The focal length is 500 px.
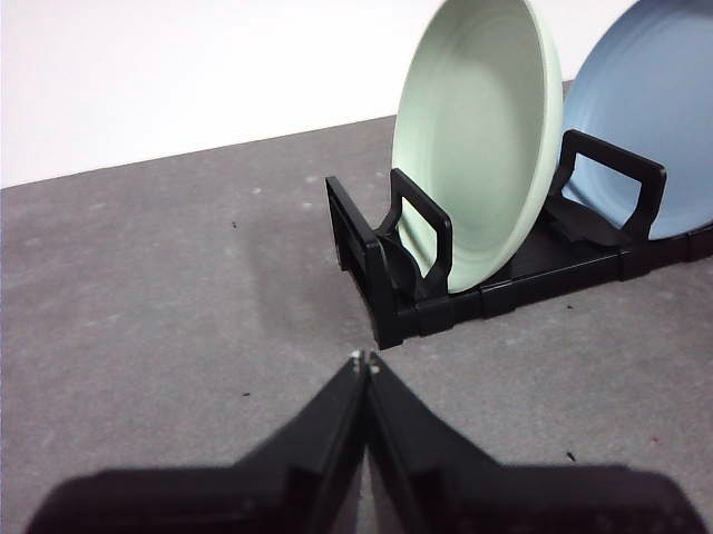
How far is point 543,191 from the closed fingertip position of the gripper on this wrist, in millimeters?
180

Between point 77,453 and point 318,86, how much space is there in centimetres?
61.6

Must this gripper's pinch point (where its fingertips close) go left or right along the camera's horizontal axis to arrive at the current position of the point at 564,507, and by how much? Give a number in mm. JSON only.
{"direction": "right", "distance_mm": 20}

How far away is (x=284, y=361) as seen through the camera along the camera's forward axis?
33.6 centimetres

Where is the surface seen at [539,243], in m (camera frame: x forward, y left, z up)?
(0.406, -0.140, 0.020)

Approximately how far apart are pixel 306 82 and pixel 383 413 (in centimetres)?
73.7

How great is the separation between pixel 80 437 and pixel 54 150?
56.2 cm

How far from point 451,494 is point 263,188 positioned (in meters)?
0.579

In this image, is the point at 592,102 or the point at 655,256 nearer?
the point at 655,256

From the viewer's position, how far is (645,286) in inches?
14.16

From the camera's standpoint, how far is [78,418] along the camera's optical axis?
0.313 meters

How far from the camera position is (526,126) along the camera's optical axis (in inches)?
11.96

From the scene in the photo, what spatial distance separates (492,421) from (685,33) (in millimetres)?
343

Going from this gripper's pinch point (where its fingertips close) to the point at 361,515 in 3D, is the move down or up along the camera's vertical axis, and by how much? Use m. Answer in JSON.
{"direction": "down", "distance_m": 0.090}

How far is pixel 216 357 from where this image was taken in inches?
13.65

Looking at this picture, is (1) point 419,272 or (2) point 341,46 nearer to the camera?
(1) point 419,272

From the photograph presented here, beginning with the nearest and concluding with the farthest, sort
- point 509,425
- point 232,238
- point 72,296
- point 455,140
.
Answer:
point 509,425 → point 455,140 → point 72,296 → point 232,238

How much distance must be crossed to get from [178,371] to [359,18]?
59.6cm

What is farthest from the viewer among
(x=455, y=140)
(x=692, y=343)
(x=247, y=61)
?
(x=247, y=61)

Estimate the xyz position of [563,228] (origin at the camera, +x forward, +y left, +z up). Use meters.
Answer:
(0.416, -0.162, 0.032)

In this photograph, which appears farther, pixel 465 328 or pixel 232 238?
pixel 232 238

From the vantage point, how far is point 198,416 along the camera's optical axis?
0.303m

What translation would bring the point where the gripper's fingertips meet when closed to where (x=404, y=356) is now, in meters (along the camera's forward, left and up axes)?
(0.195, -0.026, -0.031)

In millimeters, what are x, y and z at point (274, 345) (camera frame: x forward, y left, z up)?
(350, 63, -54)

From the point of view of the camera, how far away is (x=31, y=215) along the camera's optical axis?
2.018ft

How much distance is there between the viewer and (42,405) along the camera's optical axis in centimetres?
32.6

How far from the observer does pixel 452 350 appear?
32.7 cm
